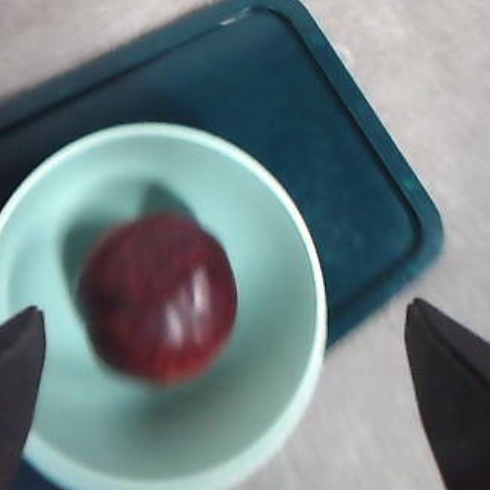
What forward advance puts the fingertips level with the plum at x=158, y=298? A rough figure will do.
10 cm
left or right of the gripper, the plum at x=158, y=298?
left
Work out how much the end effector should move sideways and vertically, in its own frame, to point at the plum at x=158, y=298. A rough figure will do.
left: 3 cm; down: 6 cm
